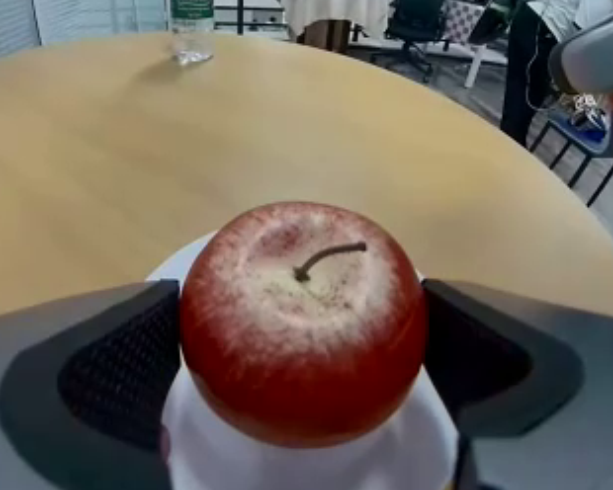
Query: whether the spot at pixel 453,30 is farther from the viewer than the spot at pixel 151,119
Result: yes
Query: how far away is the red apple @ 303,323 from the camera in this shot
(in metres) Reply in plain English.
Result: Maybe 0.09 m.
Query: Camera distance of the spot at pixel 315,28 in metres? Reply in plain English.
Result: Roughly 2.19 m from the viewpoint.
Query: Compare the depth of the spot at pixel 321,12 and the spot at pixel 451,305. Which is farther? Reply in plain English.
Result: The spot at pixel 321,12, I'd say.
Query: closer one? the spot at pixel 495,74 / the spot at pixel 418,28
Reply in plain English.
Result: I'd say the spot at pixel 418,28.
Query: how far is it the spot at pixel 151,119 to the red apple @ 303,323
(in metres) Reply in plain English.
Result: I get 0.27 m.
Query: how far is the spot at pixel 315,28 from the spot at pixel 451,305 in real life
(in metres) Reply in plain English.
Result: That's roughly 2.86 m.
